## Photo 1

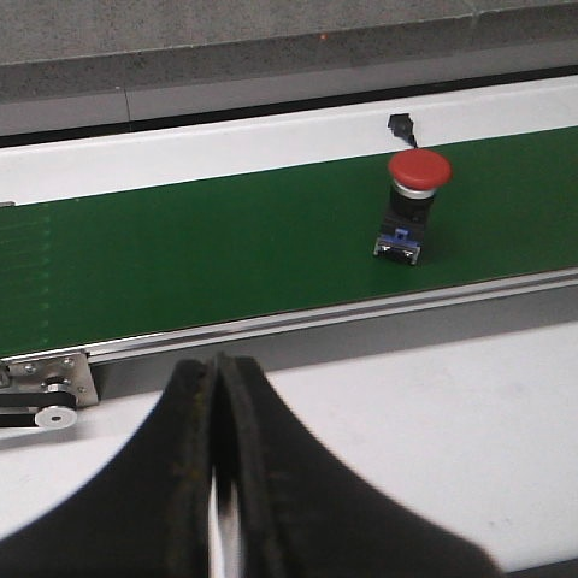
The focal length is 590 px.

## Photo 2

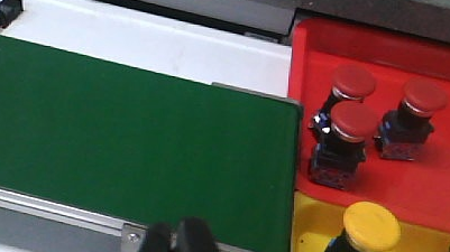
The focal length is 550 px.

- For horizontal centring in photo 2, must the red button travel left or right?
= left
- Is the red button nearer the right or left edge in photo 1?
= right
